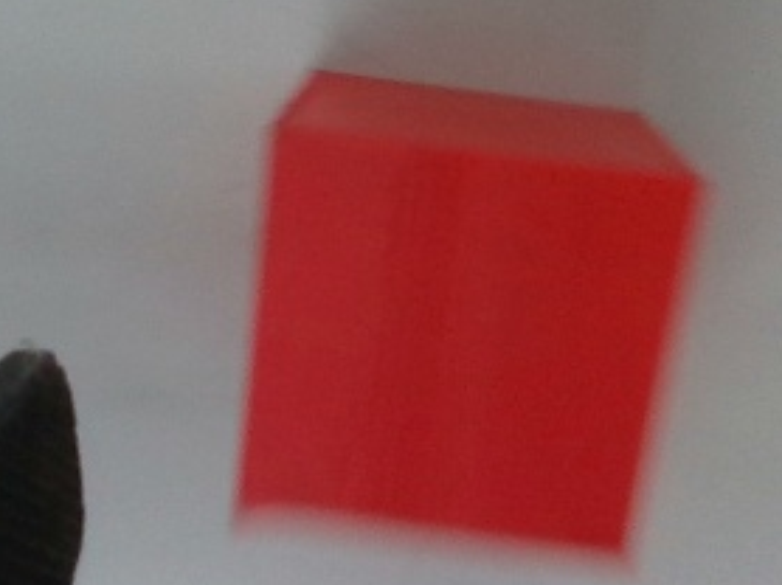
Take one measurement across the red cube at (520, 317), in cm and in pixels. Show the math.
True size ~ 4.6 cm
Opposite edges: (262, 289), (668, 334)
Size in the image = sqrt((668 - 262)**2 + (334 - 289)**2) = 408 px
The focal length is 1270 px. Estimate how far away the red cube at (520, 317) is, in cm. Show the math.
Depth = focal length * true size / size in the image = 1270 * 4.6 / 408 = 14.3 cm
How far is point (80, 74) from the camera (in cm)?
17.4
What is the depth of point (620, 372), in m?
0.144
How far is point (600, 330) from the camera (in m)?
0.143
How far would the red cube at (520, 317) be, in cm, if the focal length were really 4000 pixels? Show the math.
Depth = focal length * true size / size in the image = 4000 * 4.6 / 408 = 45.1 cm
